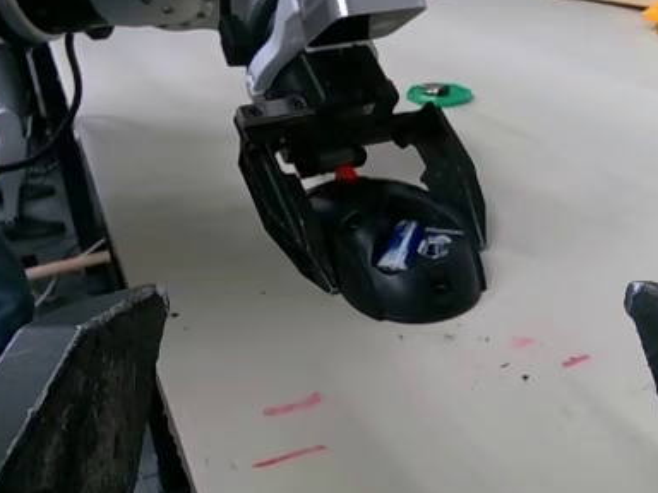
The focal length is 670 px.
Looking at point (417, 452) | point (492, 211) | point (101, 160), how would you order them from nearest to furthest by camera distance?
1. point (417, 452)
2. point (492, 211)
3. point (101, 160)

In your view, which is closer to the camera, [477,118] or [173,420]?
[173,420]

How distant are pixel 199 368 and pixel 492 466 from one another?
10.6 cm

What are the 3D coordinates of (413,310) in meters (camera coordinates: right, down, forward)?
(0.032, 0.025, 0.257)

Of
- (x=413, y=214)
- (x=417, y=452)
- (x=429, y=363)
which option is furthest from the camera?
(x=413, y=214)

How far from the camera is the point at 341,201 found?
0.975 feet

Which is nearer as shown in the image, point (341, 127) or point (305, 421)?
point (305, 421)

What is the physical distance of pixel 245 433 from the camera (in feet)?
0.68

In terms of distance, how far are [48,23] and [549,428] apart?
0.32 meters

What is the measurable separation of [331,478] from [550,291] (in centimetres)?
13.0

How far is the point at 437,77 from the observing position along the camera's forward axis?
557mm

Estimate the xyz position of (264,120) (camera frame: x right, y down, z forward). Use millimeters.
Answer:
(-28, -53, 286)

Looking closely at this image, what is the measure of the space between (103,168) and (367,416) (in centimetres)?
26.0

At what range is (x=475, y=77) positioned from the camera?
0.55m

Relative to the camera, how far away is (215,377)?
23.1 cm

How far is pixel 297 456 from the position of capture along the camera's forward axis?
0.20m

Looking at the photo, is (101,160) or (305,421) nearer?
(305,421)

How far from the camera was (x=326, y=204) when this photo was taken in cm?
29.8

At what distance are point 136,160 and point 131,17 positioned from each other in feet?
0.29

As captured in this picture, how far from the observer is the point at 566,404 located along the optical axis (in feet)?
0.69

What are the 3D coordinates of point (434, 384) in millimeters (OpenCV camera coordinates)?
(35, 47, 224)

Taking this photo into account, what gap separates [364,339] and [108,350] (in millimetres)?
173

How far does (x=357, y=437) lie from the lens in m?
0.20
